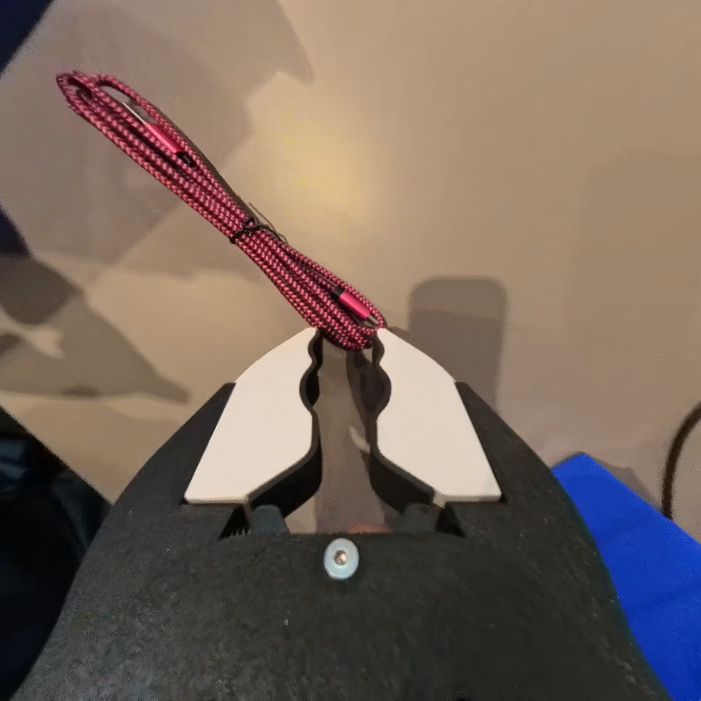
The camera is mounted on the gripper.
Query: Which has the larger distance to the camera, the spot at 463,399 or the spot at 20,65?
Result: spot at 20,65
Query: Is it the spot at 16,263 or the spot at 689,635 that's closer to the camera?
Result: spot at 689,635
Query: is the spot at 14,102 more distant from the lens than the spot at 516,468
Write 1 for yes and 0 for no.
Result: 1
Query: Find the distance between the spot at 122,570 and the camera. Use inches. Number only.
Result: 2.0
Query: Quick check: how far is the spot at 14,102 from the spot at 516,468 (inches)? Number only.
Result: 10.4
